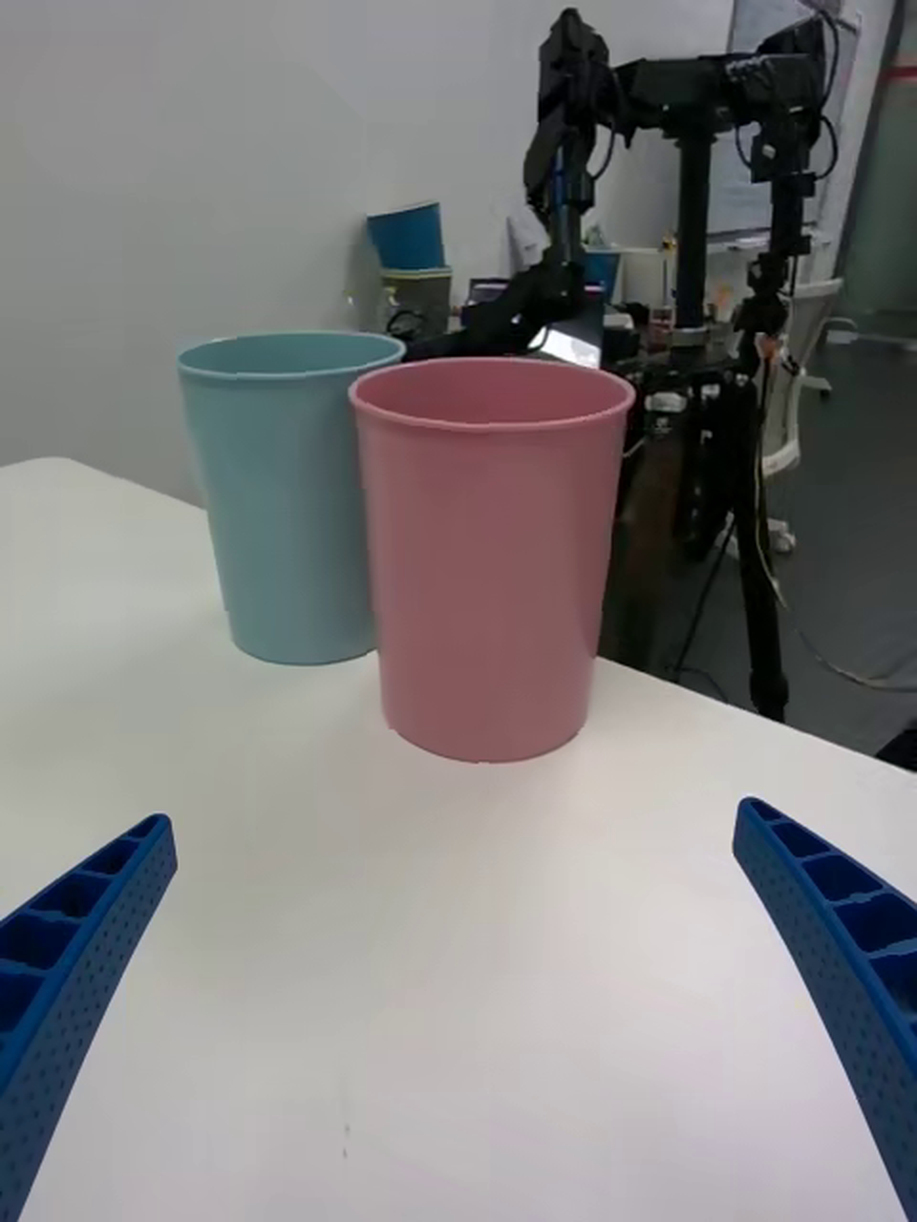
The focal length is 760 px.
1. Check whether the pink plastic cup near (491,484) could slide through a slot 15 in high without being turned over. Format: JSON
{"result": true}
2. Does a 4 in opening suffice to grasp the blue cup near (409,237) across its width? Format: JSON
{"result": false}
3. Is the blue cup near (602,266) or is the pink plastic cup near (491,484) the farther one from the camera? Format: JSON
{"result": "blue cup"}
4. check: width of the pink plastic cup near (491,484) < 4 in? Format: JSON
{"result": false}
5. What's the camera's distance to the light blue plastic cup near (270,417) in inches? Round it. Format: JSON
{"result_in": 19}
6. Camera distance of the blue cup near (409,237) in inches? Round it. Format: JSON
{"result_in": 76}
